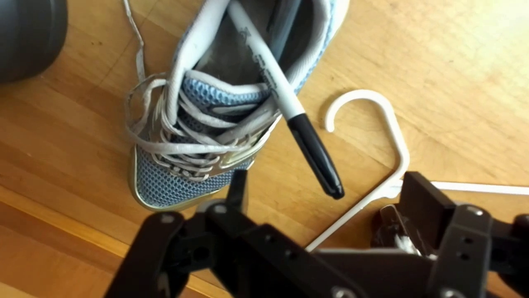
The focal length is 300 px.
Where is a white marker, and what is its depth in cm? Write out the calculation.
Location: (268, 70)
Edges: (277, 104), (295, 94)
Size in the image = sqrt((295 - 277)^2 + (104 - 94)^2) = 21 px
True size: about 1.2 cm
Distance from the camera = focal length * true size / size in the image = 300 * 1.2 / 21 = 17.1 cm
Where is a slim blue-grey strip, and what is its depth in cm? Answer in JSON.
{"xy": [285, 29], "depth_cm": 16.8}
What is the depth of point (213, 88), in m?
0.167
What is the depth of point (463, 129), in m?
0.276
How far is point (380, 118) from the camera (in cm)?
27.9
